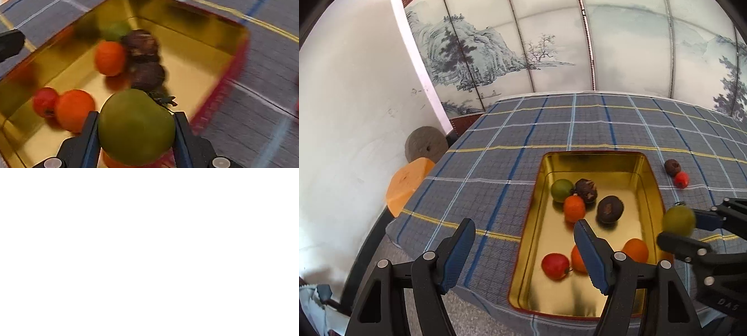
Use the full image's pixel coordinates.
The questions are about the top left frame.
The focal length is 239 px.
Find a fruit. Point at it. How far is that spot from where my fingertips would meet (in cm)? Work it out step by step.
Where the fingertips would meet: pixel (137, 123), depth ≈ 12.9 cm
Fruit: pixel (135, 127), depth ≈ 9.2 cm
Forward = object depth − fingertip depth = 9.2 − 12.9 = -3.7 cm
Right of the fingertips ≈ -0.1 cm
Down from the fingertips ≈ -0.9 cm
Distance = √(forward² + right² + down²) = √((-3.7)² + (-0.1)² + (-0.9)²) = 3.8 cm
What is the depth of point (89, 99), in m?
0.213
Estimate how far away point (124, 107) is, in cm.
9.7
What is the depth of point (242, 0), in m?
0.324
